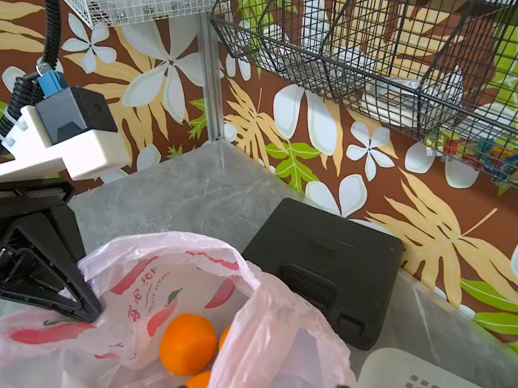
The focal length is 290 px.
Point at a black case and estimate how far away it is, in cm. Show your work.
Position in the image: (333, 258)
Edge pixels: (272, 214), (388, 303)
Span in pixels = sqrt((388 - 272)^2 + (303 - 214)^2) = 146 px
Physical span ≈ 23.4 cm
Depth = focal length * physical span / span in pixels = 290 * 23.4 / 146 = 46.5 cm
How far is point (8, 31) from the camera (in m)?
0.504
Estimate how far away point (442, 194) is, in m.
0.445
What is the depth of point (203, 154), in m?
0.788
